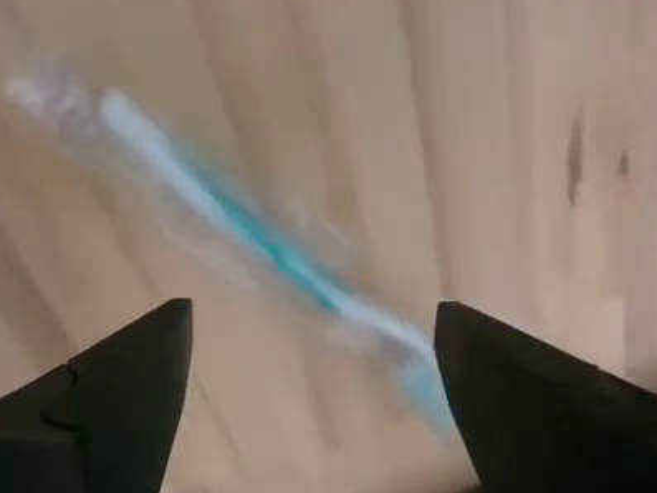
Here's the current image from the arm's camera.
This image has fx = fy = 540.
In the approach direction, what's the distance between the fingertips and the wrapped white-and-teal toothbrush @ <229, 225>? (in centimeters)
4.8

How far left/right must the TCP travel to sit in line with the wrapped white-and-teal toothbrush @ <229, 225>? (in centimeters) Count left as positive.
2.3

